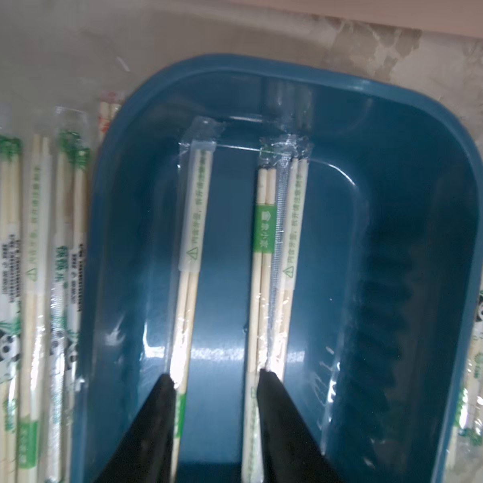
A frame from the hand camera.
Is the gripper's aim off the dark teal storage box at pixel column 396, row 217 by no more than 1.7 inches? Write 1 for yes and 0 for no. 0
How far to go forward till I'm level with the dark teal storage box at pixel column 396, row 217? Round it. 8 centimetres
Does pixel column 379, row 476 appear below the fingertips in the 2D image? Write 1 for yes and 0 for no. 1
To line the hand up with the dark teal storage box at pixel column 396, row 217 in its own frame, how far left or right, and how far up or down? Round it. 10 centimetres to the right and 3 centimetres up
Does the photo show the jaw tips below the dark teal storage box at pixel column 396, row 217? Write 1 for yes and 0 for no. 1
